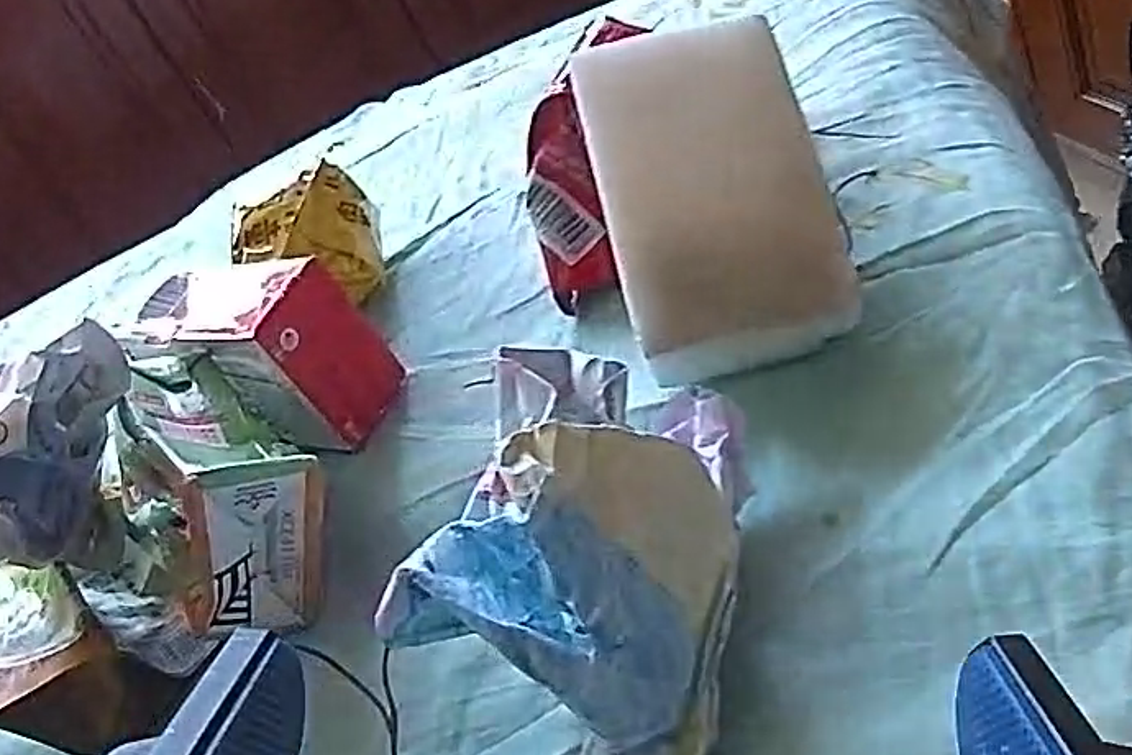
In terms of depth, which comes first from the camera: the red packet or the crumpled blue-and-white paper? The closer one is the crumpled blue-and-white paper.
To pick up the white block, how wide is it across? Just about 4.9 centimetres.
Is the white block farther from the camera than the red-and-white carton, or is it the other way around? The farther one is the red-and-white carton.
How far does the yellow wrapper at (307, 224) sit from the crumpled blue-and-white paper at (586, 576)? My estimate is 19.2 centimetres.
